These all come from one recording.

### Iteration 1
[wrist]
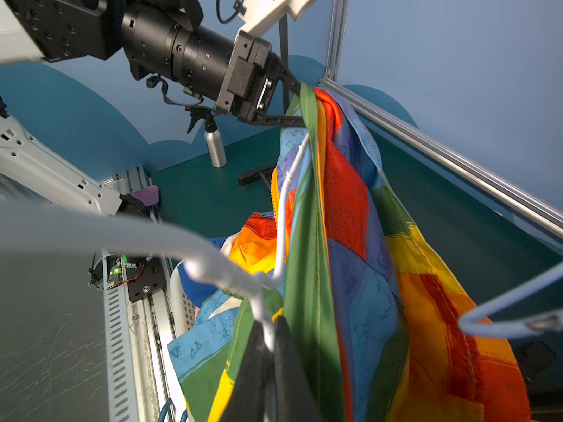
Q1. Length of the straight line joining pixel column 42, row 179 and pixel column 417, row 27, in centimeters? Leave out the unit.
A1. 84.1

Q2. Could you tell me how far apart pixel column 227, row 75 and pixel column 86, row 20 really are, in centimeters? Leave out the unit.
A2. 13.1

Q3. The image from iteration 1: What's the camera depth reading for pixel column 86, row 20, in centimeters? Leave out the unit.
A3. 19.0

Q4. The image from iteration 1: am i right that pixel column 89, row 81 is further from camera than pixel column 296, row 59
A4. No.


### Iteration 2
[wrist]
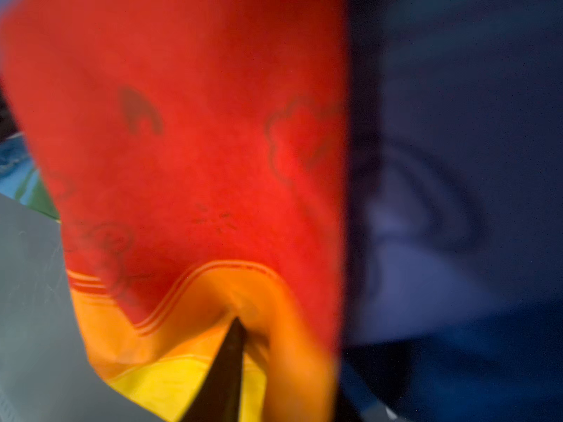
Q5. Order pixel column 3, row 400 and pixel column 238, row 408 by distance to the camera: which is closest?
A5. pixel column 238, row 408

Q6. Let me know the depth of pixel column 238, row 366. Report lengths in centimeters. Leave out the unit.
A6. 7.6

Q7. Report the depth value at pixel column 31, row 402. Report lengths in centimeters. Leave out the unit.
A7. 36.0

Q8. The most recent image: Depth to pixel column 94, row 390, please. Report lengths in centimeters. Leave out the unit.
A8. 31.1


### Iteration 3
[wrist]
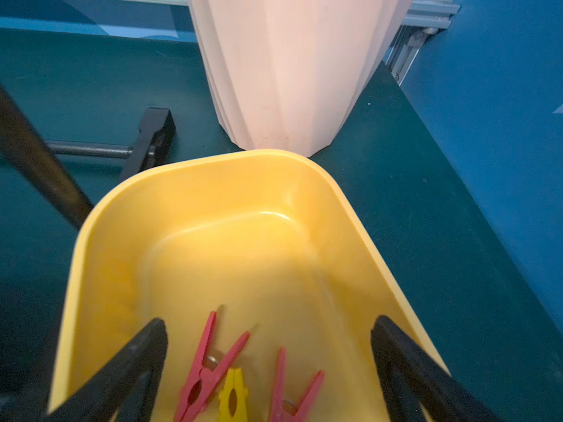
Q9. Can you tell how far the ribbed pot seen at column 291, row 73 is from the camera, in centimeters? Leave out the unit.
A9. 16.9

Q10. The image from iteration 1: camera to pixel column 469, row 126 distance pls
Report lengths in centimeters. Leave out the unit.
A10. 60.1

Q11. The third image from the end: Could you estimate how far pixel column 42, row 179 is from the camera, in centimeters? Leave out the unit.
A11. 32.1

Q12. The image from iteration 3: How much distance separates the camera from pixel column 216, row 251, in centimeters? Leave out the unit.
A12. 19.0

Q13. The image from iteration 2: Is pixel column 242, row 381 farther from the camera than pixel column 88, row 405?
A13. No.

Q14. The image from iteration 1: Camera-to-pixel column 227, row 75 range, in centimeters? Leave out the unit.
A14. 22.0

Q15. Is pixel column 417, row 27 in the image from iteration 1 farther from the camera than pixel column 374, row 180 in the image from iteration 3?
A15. Yes.

